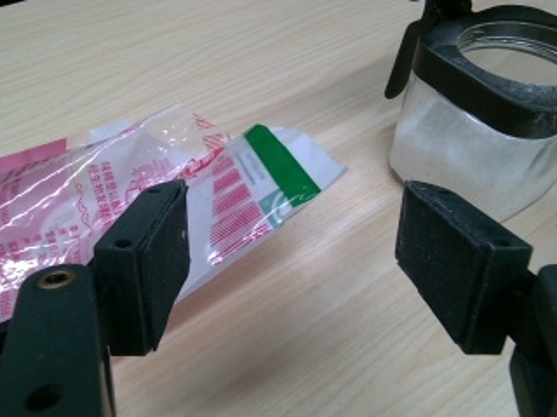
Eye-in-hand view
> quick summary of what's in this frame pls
Two black gripper fingers are open above a light wood-look table, with a pink and white plastic packet on the left and a clear jar with a black rim on the right.
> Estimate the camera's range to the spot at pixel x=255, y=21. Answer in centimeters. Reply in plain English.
37.3 cm.
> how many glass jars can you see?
There is one glass jar.
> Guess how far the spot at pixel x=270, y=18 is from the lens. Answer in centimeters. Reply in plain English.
Estimated at 37.5 cm.
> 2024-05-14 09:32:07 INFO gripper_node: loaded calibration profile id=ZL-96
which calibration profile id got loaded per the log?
The loaded calibration profile id is ZL-96.
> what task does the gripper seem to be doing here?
Possibly reaching for something on the table.
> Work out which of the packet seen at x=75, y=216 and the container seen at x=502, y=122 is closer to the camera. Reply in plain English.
The container.
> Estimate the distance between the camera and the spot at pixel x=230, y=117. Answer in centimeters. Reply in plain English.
I'd estimate 27.5 cm.
